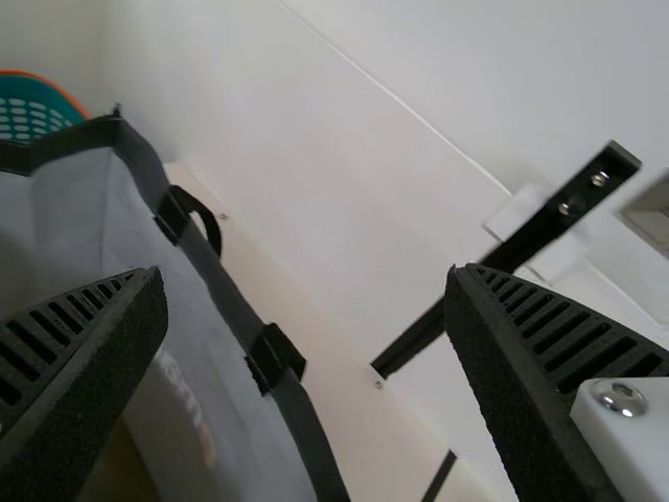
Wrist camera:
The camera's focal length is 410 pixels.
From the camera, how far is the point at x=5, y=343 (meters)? about 0.074 m
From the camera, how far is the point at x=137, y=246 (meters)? about 0.295 m
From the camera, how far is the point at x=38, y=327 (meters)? about 0.080 m
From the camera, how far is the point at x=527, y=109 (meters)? about 0.524 m
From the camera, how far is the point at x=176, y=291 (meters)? about 0.280 m
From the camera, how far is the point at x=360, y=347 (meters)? about 0.745 m
